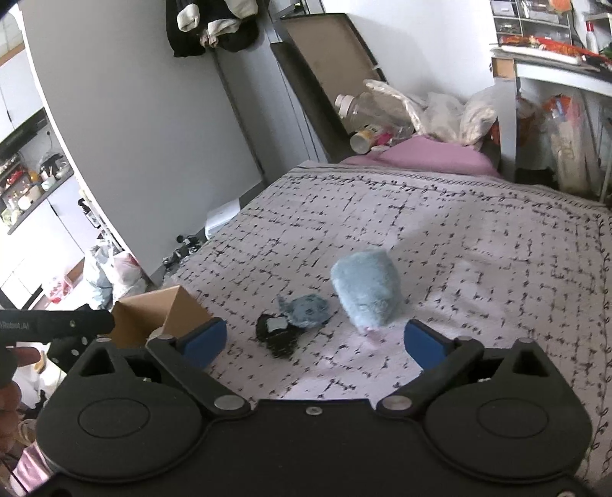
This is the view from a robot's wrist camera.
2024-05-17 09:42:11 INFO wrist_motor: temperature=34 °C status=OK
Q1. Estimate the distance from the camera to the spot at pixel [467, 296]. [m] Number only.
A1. 0.289

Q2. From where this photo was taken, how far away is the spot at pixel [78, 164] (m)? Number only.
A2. 0.916

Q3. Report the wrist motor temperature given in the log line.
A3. 34 °C

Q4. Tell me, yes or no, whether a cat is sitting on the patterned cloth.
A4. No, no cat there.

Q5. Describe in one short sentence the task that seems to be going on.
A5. The robot seems to be set up to pick up the soft items on the patterned cloth, perhaps to put them in the cardboard box.

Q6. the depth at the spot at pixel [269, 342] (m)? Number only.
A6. 0.327

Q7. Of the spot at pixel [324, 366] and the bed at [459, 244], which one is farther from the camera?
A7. bed at [459, 244]

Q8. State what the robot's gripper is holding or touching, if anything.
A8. The gripper doesn't appear to be holding or touching anything.

